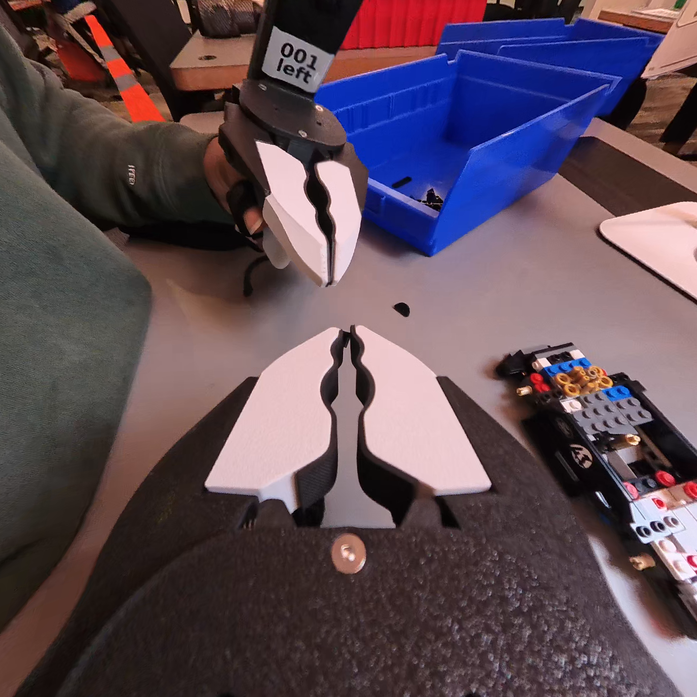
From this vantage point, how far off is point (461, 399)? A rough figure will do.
0.09 metres
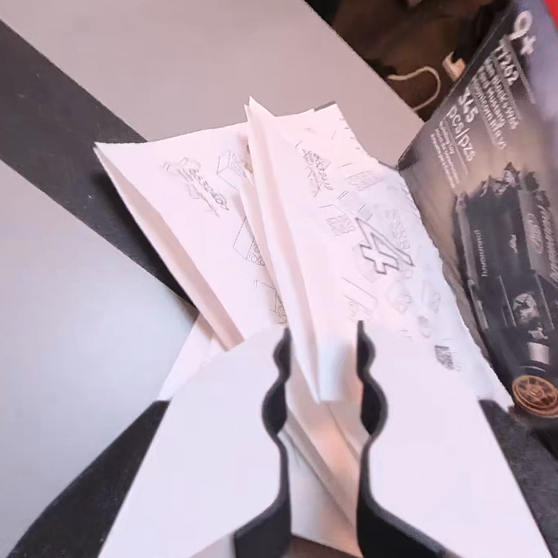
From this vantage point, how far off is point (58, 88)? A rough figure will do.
0.20 metres
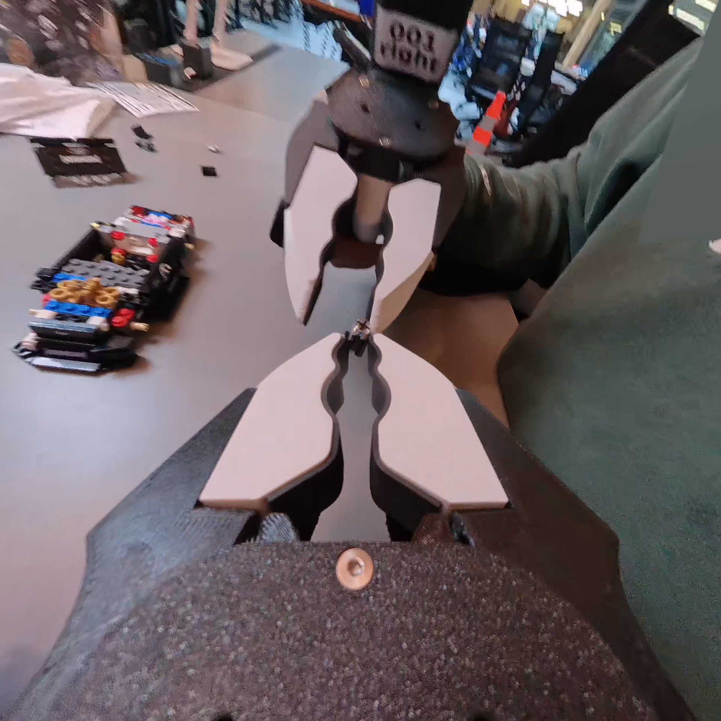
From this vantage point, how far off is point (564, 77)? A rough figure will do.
3.55 metres
